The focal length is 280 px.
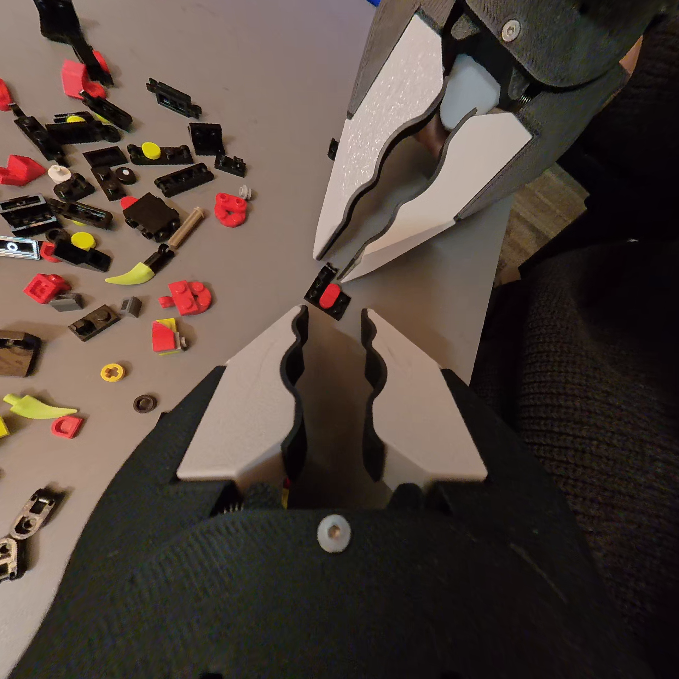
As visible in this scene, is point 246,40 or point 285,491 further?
point 246,40

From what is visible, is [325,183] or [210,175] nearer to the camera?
[210,175]

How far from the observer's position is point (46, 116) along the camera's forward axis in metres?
0.137

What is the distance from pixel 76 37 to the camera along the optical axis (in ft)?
0.471

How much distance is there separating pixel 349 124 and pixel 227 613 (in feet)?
0.524

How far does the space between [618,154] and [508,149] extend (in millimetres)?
171

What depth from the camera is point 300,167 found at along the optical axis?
184mm

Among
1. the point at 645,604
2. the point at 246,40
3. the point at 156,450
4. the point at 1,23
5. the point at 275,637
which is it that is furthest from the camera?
the point at 246,40

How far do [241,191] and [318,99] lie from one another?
10.7 centimetres

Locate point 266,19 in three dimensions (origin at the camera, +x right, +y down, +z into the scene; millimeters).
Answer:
(-52, -230, 205)

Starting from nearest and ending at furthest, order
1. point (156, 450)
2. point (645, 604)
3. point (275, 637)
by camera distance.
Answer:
point (275, 637), point (156, 450), point (645, 604)

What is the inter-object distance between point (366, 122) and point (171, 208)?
100 mm

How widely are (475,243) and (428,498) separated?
21.9cm

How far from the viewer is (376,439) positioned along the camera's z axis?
0.236ft

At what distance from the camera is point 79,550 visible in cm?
5.7

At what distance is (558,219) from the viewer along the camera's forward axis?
1.652 meters

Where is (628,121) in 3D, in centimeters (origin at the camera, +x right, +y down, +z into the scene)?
(19.7, -14.9, 19.4)

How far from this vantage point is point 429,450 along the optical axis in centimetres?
6.9

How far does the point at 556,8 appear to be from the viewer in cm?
9.9

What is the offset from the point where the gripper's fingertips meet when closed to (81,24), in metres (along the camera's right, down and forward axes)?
(-0.139, -0.155, 0.001)

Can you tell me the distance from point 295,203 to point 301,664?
190 mm

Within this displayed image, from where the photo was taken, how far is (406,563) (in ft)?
0.153

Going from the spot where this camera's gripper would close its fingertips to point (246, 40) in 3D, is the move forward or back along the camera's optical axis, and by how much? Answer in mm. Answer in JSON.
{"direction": "forward", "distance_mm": 41}

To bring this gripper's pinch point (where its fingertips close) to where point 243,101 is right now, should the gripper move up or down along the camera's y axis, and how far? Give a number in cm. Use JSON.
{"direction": "up", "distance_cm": 13.6}

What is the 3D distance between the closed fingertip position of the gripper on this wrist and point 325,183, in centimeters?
9.6

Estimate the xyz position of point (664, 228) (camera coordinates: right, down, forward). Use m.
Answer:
(0.249, -0.085, 0.218)

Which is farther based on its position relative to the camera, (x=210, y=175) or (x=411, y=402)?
(x=210, y=175)
